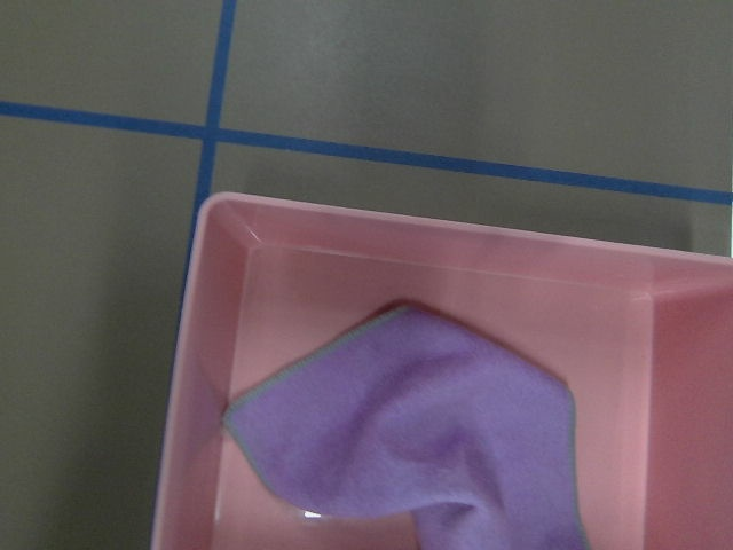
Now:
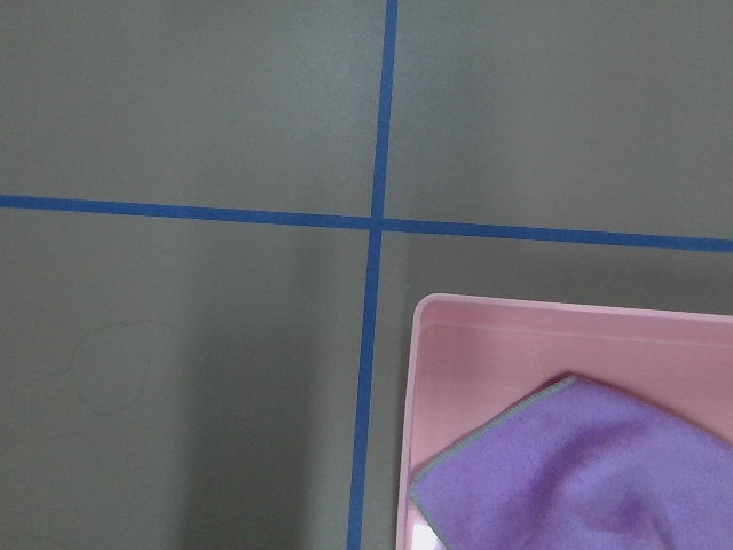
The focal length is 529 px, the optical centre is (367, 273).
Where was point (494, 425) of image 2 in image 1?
[320, 353]
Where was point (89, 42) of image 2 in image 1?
out of view
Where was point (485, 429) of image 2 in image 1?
[311, 357]
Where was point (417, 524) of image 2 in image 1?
[234, 455]
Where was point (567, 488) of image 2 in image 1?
[381, 417]
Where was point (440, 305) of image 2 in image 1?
[241, 207]
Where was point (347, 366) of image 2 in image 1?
[167, 285]
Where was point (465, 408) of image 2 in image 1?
[292, 335]
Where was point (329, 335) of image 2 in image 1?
[149, 251]
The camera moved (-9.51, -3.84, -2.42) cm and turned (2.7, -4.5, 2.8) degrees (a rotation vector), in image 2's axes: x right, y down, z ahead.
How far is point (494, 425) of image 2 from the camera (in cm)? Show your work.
In image 1: (320, 353)
Lens distortion: small
With the camera's turn undone = (320, 353) rotated by (-2.7, 4.5, -2.8) degrees = (366, 380)
Shift in x = 366 − 494 = -128 px
Pixels from centre = 366 − 367 = -1 px
Depth = (focal length × move right − pixels from centre × move ahead) / shift = (529 × (-9.51) − (-1) × (-2.42)) / (-128) = (-5030.79 − 2.42) / (-128) = -5033.21 / (-128) = 39.3 cm
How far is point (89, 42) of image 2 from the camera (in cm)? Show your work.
In image 1: out of view, so can't triangulate
Depth ≈ 45.2 cm
